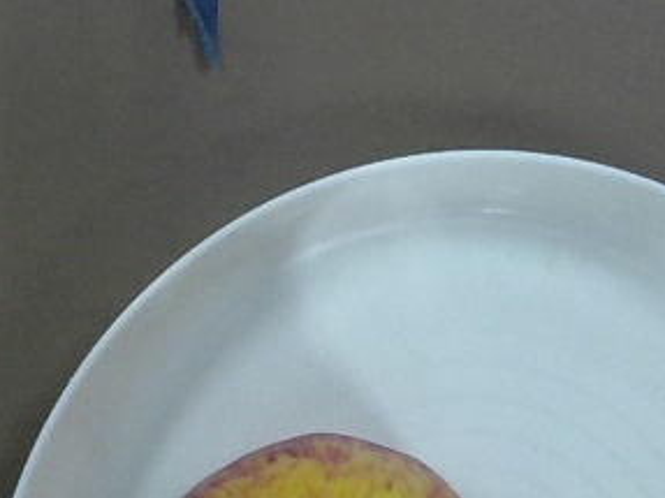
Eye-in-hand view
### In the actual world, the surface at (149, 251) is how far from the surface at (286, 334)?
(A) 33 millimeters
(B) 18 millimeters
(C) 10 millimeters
(A)

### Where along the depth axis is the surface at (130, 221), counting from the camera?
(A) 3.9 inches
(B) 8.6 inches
(B)

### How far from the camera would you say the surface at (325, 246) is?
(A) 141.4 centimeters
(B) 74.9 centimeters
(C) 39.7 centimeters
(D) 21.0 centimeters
(D)

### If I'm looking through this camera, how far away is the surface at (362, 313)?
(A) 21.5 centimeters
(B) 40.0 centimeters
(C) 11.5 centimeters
(A)

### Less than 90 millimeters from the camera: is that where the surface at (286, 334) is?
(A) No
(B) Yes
(A)

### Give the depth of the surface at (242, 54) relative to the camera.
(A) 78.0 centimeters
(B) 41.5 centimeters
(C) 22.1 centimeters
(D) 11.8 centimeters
(C)

